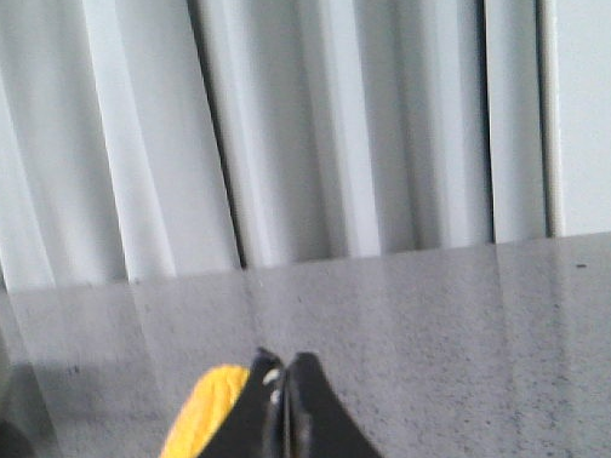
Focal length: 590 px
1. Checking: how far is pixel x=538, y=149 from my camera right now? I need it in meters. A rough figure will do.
0.67 m, roughly.
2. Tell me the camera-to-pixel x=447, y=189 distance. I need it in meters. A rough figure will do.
About 0.70 m.
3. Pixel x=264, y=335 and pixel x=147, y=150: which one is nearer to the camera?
Pixel x=264, y=335, by the look of it.
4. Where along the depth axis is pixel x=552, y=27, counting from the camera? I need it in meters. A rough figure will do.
About 0.63 m from the camera.
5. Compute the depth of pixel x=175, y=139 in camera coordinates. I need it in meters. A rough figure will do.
Somewhere near 0.70 m.
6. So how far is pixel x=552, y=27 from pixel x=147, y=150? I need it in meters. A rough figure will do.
0.46 m or so.
